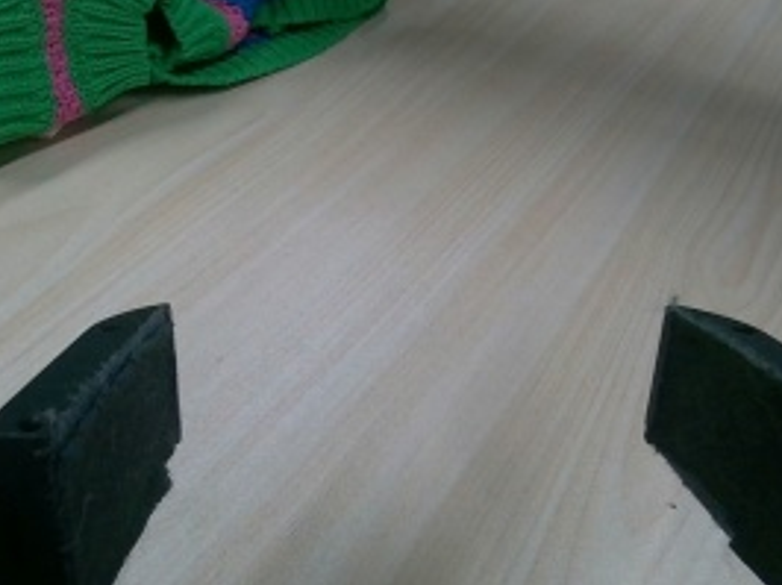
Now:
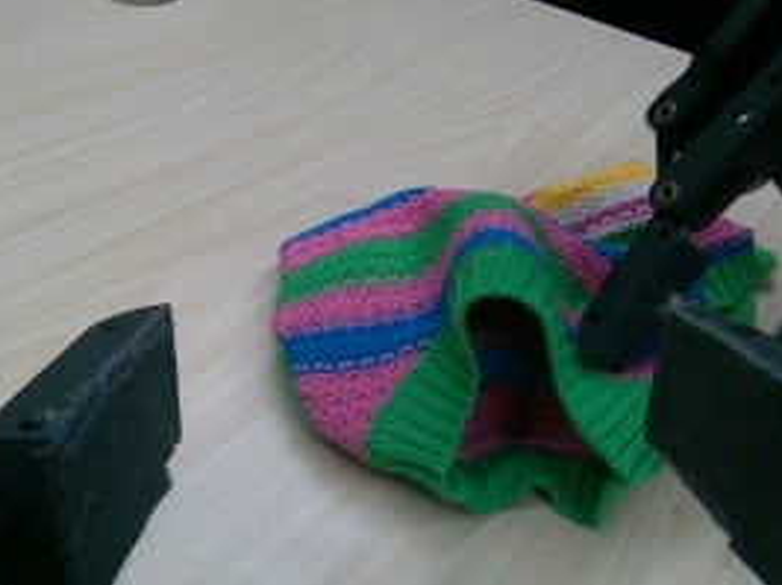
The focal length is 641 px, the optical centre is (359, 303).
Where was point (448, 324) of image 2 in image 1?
moved
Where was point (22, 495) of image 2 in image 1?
on the gripper
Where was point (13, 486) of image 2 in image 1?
on the gripper
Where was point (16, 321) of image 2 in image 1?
out of view
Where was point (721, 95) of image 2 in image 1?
moved
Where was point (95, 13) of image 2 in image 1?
out of view
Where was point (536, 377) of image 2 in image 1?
moved
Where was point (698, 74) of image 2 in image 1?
moved
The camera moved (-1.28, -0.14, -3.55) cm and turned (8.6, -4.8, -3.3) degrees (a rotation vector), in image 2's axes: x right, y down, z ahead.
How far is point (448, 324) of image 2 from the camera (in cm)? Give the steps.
Same point in image 1: it moved, so can't triangulate
Depth by eye ≈ 17.2 cm
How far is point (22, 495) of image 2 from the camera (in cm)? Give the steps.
Same point in image 1: it moves with the camera, so can't triangulate
Depth by eye ≈ 6.5 cm
